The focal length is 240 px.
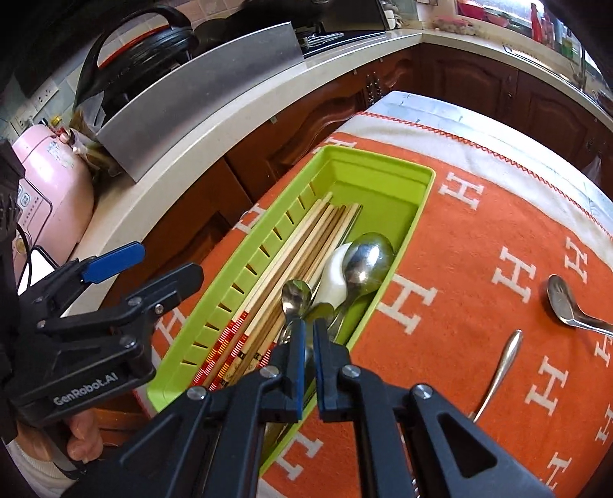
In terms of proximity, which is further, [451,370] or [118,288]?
[118,288]

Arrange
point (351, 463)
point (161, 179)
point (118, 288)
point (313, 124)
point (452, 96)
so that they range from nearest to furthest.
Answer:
point (351, 463), point (161, 179), point (118, 288), point (313, 124), point (452, 96)

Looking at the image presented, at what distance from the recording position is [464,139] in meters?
0.243

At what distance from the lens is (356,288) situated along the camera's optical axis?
0.172 m

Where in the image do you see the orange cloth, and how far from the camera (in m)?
(479, 249), 0.174 m

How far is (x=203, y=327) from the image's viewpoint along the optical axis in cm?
17.7

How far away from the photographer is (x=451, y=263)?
0.177 meters

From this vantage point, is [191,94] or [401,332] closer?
[401,332]

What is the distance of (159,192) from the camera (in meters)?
0.209

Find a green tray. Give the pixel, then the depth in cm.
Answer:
[382,160], 19.9 cm

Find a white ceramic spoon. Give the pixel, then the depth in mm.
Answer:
[335,275], 177 mm

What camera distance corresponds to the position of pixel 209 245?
0.332 metres

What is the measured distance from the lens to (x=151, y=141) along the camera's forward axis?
0.209m

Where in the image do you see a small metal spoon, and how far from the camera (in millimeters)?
(295,293), 179 millimeters

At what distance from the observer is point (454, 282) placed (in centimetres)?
16.9

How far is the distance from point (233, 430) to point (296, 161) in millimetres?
405

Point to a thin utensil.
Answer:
(502, 364)

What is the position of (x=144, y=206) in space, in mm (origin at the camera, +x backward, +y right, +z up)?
(-202, -175, 62)

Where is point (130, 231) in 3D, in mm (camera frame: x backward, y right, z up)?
(-200, -192, 35)

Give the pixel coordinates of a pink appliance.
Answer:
[54, 191]

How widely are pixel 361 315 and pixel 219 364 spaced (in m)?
0.128

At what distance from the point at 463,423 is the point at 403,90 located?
0.790 meters

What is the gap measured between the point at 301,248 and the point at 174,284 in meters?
0.128
